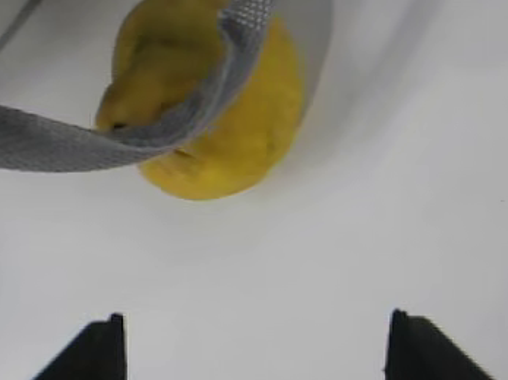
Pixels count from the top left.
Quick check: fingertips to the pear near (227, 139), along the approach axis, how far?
12.9 centimetres
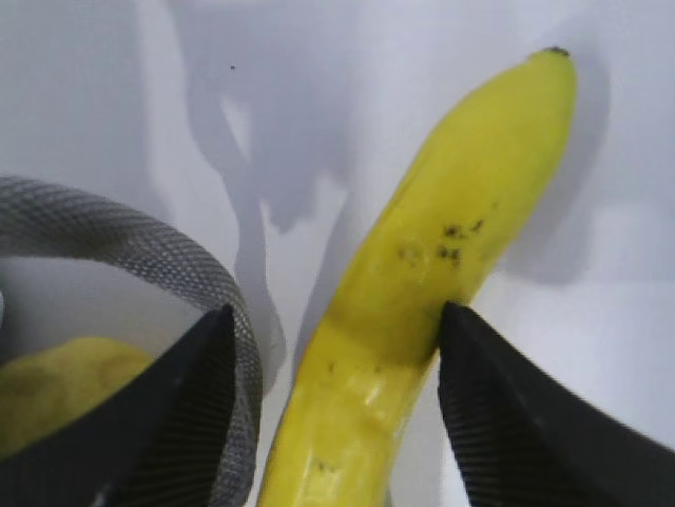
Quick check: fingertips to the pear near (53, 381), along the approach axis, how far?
2.0 centimetres
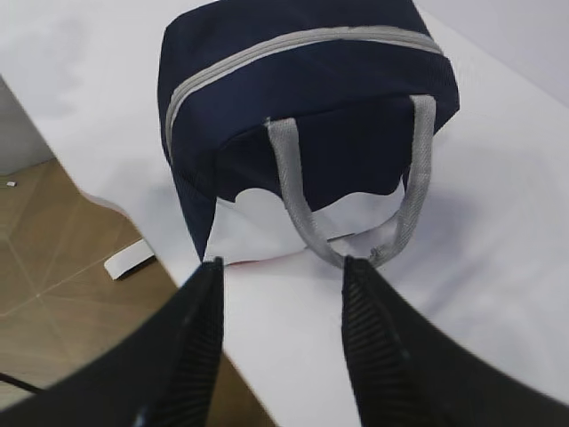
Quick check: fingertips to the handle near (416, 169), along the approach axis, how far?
19.4 centimetres
